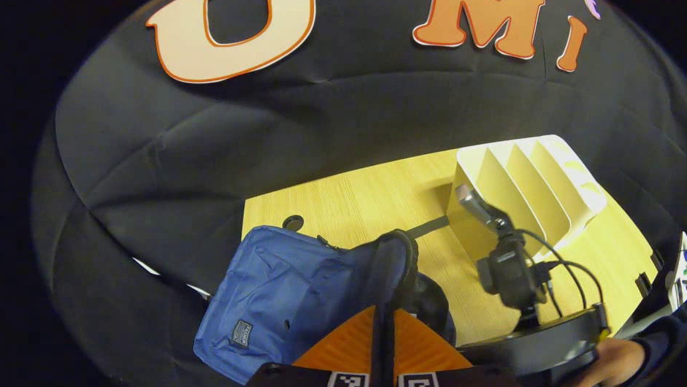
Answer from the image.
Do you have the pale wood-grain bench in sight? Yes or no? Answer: yes
